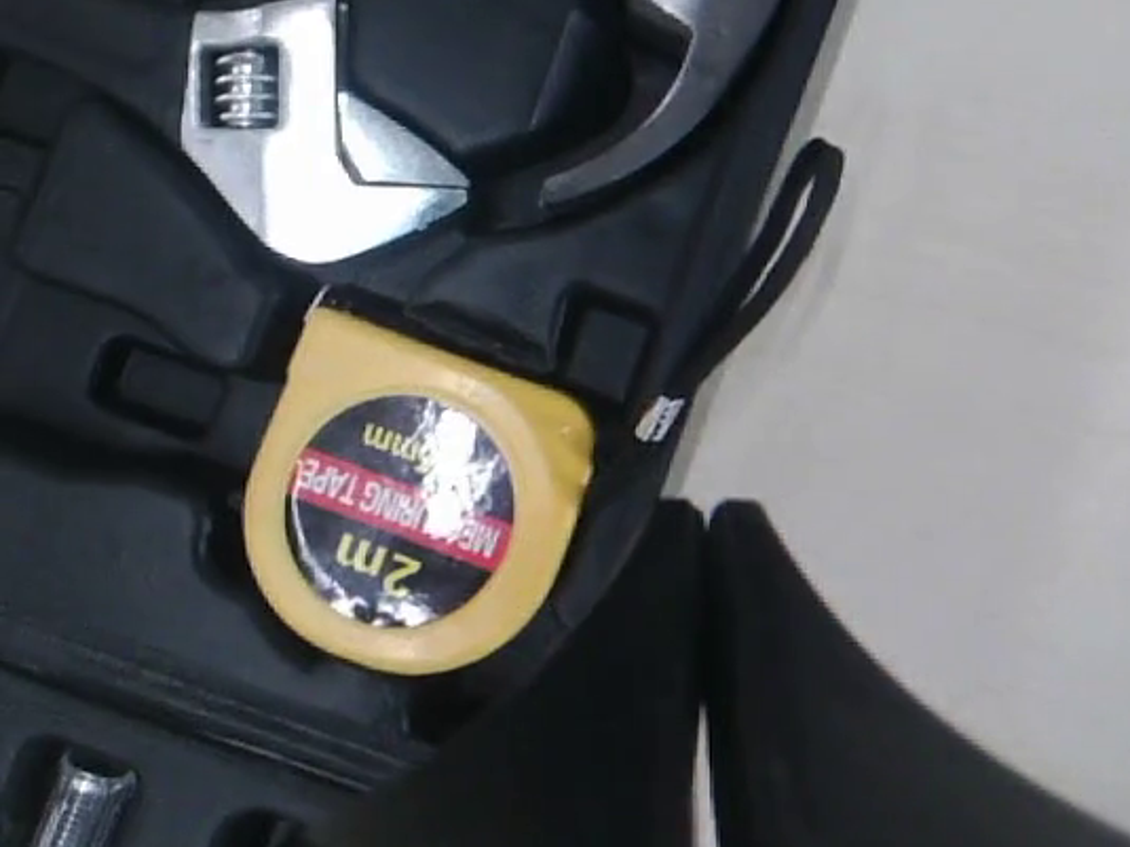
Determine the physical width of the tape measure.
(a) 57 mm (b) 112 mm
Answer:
(a) 57 mm
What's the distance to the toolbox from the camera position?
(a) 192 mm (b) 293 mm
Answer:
(a) 192 mm
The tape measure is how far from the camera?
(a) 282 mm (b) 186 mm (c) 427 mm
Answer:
(b) 186 mm
